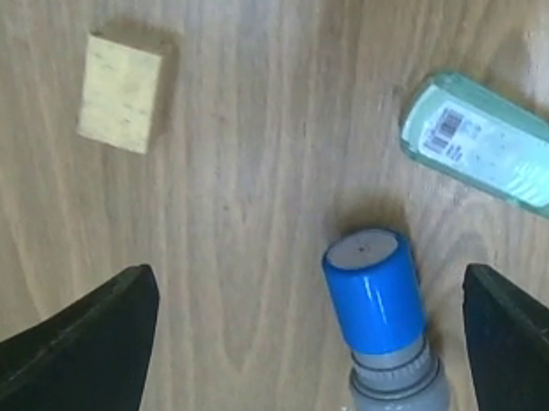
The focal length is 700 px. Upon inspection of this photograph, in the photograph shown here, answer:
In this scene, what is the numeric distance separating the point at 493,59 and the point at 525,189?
0.04m

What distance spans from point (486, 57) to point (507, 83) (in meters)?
0.01

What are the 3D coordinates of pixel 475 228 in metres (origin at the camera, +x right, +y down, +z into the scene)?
(0.064, 0.007, 0.217)

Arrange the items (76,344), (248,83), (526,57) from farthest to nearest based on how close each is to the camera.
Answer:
(248,83)
(526,57)
(76,344)

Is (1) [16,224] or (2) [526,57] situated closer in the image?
(2) [526,57]

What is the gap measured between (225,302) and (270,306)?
0.02 metres

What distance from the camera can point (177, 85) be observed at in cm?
21.2

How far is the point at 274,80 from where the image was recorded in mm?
206

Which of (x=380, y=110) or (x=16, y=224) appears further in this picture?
(x=16, y=224)

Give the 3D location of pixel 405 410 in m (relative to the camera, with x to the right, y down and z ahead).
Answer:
(0.041, 0.065, 0.218)

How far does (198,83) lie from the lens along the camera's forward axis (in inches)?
8.29

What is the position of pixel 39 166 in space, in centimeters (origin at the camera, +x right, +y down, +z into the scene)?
(-7.7, -1.3, 23.7)

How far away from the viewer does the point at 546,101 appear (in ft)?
0.63

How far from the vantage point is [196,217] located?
0.23 metres

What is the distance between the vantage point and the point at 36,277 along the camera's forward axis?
26.1 centimetres

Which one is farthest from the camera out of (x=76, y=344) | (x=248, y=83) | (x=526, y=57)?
(x=248, y=83)

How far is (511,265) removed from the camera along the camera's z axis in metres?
0.22

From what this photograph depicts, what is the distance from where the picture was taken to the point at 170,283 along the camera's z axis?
25.1 centimetres

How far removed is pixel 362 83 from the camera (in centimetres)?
20.1

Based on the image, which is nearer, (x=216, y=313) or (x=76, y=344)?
(x=76, y=344)

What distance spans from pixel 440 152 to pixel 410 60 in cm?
2.8

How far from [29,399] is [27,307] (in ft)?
0.62
